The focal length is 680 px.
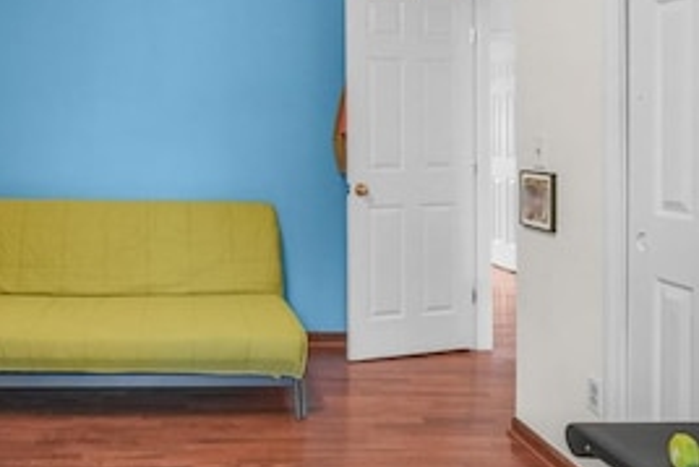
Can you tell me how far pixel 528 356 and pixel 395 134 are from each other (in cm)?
138

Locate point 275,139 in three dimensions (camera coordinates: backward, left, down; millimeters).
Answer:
(-3928, 447, -551)

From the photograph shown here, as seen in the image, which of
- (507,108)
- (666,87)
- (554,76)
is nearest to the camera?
(666,87)

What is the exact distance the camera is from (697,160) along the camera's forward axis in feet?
7.09

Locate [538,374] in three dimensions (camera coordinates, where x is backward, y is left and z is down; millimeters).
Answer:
(-2938, -657, 503)

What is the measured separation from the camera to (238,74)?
3813 mm

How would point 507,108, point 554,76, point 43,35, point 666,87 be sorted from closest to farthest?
point 666,87, point 554,76, point 43,35, point 507,108

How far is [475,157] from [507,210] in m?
2.74

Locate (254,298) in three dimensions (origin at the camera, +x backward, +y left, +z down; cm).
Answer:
(-362, 52, 33)

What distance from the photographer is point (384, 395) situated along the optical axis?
138 inches

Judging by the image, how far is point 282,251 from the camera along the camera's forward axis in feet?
13.2

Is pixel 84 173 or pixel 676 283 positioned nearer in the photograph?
pixel 676 283

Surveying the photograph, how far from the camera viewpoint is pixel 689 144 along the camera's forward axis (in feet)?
7.18

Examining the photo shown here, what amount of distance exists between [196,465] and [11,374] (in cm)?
97

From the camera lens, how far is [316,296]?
4.11 meters

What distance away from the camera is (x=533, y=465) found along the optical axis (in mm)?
2902

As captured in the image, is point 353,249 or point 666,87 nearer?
point 666,87

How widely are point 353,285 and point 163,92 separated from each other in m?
1.49

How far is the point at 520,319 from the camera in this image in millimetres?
3050

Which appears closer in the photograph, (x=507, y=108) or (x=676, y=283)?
(x=676, y=283)

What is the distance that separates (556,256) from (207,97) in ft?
6.60

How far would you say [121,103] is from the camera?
3.65m

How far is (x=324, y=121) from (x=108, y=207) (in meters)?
1.34
